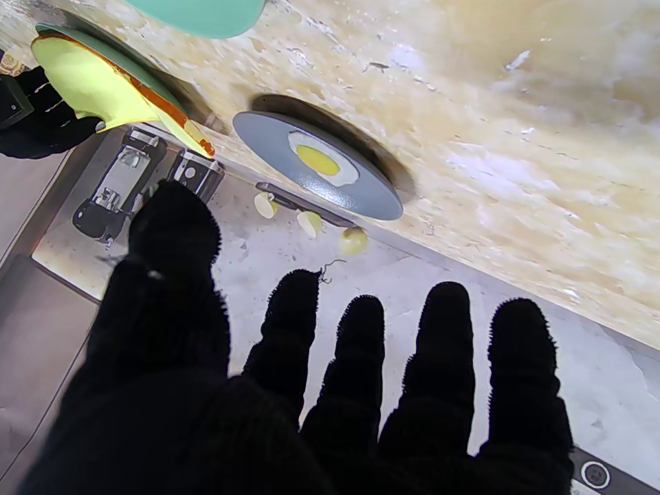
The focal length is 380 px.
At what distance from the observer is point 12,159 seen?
73.9 centimetres

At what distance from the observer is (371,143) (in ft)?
0.960

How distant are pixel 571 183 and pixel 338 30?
0.492 ft

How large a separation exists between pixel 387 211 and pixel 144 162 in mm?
523

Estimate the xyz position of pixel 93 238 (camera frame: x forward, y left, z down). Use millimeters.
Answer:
(650, 421, -15)

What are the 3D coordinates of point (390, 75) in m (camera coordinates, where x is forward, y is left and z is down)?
(0.200, -0.031, -0.090)

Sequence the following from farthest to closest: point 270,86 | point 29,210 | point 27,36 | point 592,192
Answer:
1. point 29,210
2. point 27,36
3. point 270,86
4. point 592,192

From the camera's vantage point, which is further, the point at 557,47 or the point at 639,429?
the point at 639,429

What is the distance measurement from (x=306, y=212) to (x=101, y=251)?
37.2cm

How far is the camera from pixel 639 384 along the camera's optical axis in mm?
462

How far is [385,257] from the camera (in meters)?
0.588

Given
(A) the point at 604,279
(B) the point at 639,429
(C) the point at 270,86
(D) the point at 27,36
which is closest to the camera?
(C) the point at 270,86

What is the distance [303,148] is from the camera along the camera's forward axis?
35.5cm

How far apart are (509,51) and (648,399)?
510 mm

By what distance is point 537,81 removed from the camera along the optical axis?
0.156 meters

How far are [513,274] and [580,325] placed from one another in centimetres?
14.5

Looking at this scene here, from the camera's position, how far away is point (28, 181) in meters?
0.713

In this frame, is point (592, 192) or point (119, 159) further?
point (119, 159)

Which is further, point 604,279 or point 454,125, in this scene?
point 604,279

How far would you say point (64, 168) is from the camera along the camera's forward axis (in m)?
0.704

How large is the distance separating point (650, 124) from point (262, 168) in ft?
1.614

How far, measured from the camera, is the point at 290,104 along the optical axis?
0.297 m

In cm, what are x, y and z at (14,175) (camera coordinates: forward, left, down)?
(72.5, 63.3, -14.4)
